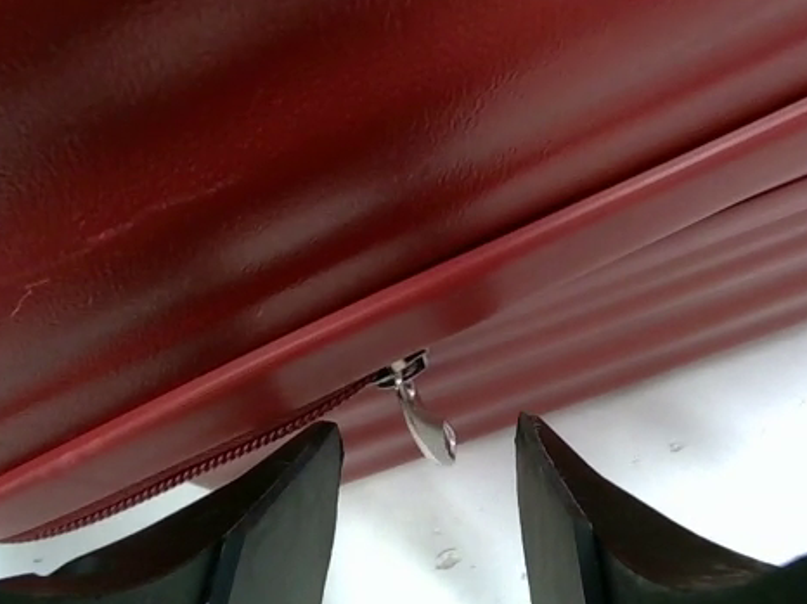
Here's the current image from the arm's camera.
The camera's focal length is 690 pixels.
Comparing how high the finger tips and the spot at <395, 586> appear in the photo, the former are higher.
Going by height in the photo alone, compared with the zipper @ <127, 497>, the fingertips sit higher.
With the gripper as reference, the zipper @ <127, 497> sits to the left.
